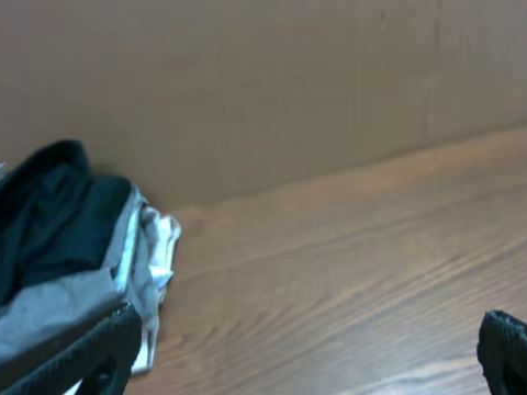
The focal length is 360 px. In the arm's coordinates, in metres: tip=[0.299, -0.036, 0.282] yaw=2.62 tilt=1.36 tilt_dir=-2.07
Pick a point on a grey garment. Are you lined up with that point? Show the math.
Grey garment: at (9, 328)
Going straight down, the gripper lands: below the picture
Gap right in the picture ≈ -0.314 m
Gap up in the picture ≈ 0.137 m
Picture right, in the arm's axes = (cos(yaw), sin(yaw)) = (cos(2.62), sin(2.62)) = (-0.867, 0.498)
Picture up, in the arm's axes = (-sin(yaw), cos(yaw)) = (-0.498, -0.867)
Move = gap right * picture right + gap up * picture up = -0.314 * (-0.867, 0.498) + 0.137 * (-0.498, -0.867) = (0.204, -0.275) m
New position = tip + move = (0.299, -0.036) + (0.204, -0.275) = (0.503, -0.311) m
Distance to move = sqrt(0.204^2 + (-0.275)^2) = 0.342 m
Lined up (within 0.02 m)? 0.342 >= 0.02, so no
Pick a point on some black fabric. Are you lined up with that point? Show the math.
Black fabric: at (38, 219)
Going straight down, the gripper lands: below the picture
Gap right in the picture ≈ -0.317 m
Gap up in the picture ≈ 0.237 m
Picture right, in the arm's axes = (cos(yaw), sin(yaw)) = (cos(2.62), sin(2.62)) = (-0.867, 0.498)
Picture up, in the arm's axes = (-sin(yaw), cos(yaw)) = (-0.498, -0.867)
Move = gap right * picture right + gap up * picture up = -0.317 * (-0.867, 0.498) + 0.237 * (-0.498, -0.867) = (0.157, -0.363) m
New position = tip + move = (0.299, -0.036) + (0.157, -0.363) = (0.456, -0.399) m
Distance to move = sqrt(0.157^2 + (-0.363)^2) = 0.395 m
Lined up (within 0.02 m)? 0.395 >= 0.02, so no
